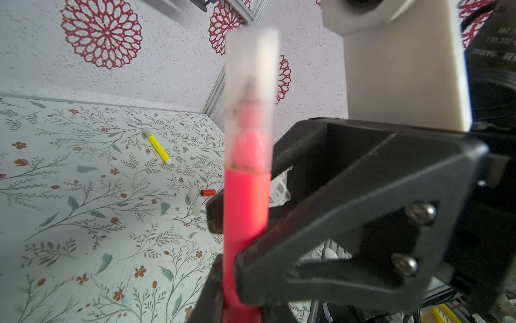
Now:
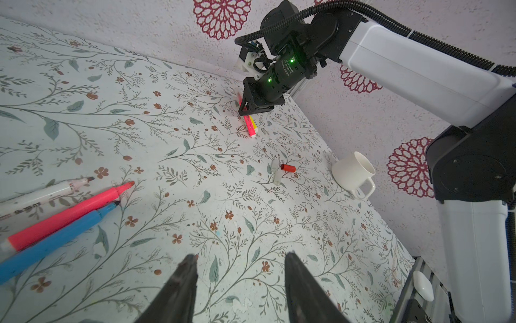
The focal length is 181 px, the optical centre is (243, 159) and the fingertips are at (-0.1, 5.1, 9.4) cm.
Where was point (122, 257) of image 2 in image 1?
out of view
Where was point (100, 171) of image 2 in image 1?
out of view
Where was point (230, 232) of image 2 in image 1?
[142, 293]
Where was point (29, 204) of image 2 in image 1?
out of view
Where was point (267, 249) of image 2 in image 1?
[190, 292]
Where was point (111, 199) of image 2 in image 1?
out of view
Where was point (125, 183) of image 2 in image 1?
out of view
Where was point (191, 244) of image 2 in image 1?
out of view
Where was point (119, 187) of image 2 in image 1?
out of view
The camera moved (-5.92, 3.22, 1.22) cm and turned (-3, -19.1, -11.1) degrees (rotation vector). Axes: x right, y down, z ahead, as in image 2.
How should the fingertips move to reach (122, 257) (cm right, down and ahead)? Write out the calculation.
Match in image 1: out of view, so can't triangulate
Depth by eye: about 21.1 cm
Right of the camera: about -14.0 cm
Down from the camera: about 10.7 cm
From the fingertips = (right, down, depth) - fingertips = (-14.0, 10.7, 21.1) - (-0.1, 5.1, 9.4) = (-13.9, 5.6, 11.7) cm
Between the fingers? no
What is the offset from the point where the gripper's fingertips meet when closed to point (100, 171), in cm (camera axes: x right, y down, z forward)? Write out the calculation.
Match in image 1: out of view, so can't triangulate
Depth by eye: about 25.3 cm
Right of the camera = (x - centre x) * depth / focal length = (100 - 243) * 25.3 / 181 = -20.0 cm
Down from the camera = (y - centre y) * depth / focal length = (171 - 159) * 25.3 / 181 = 1.7 cm
From the fingertips = (right, down, depth) - fingertips = (-20.0, 1.7, 25.3) - (-0.1, 5.1, 9.4) = (-19.9, -3.4, 15.9) cm
Between the fingers? no
